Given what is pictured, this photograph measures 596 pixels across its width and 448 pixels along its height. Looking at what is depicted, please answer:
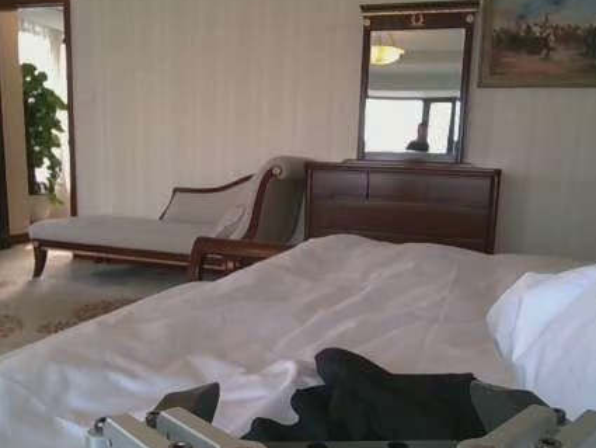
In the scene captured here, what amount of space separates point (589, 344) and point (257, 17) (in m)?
3.67

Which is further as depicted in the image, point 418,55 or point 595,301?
point 418,55

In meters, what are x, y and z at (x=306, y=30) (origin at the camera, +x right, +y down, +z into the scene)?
(0.057, -1.243, 3.676)

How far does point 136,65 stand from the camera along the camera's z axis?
160.08 inches

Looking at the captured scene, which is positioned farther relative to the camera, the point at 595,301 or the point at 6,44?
the point at 6,44

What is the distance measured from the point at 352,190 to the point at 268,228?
1.772 feet

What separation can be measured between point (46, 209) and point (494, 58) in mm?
4016

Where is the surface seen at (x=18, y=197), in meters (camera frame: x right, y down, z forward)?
(-2.350, -0.218, 4.761)

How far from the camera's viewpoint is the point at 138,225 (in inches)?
147.35

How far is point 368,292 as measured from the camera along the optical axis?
107.4 centimetres

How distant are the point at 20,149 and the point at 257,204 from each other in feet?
8.83

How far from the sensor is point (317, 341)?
77.8 cm

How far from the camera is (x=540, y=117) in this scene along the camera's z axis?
10.776 ft

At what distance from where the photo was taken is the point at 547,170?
3296mm

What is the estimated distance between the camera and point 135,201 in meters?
4.17

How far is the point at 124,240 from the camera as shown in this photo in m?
3.44

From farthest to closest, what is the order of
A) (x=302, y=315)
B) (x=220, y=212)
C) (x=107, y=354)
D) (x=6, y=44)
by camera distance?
1. (x=6, y=44)
2. (x=220, y=212)
3. (x=302, y=315)
4. (x=107, y=354)

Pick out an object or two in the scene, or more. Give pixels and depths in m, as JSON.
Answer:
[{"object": "duvet", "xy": [288, 318], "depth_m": 0.900}]
